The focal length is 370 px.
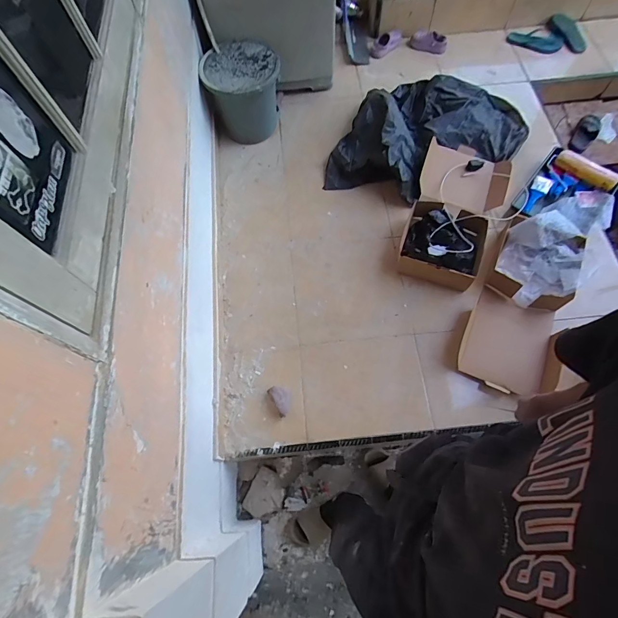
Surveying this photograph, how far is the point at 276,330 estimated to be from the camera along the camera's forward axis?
131.3cm

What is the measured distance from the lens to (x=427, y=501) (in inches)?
19.25

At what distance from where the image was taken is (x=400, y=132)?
1.482 meters

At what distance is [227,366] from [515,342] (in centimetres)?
105.2

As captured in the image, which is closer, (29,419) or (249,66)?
(29,419)

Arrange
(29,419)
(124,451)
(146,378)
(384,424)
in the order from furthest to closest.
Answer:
(384,424) > (146,378) > (124,451) > (29,419)

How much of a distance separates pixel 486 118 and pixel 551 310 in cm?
84.8

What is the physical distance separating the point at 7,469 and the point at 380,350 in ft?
3.467

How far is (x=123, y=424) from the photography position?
24.01 inches

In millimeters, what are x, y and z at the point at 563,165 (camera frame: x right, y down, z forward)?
(1029, -580, 1513)

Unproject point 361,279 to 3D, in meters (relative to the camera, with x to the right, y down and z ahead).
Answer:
(0.192, -0.107, 1.380)

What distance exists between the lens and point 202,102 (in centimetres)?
145.7

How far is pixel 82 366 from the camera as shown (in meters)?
0.518

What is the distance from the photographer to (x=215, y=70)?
1452mm

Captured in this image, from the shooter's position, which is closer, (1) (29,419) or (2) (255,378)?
(1) (29,419)

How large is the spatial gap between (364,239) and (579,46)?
157.7cm

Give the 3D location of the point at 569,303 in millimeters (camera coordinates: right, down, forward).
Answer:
(908, -19, 1307)

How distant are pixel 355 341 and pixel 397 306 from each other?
0.662 ft

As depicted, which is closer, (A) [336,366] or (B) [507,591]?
(B) [507,591]

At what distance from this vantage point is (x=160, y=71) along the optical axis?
3.353ft

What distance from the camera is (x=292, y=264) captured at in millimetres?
1410

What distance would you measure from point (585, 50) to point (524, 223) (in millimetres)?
1274

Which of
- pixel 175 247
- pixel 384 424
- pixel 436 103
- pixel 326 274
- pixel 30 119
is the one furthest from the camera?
pixel 436 103
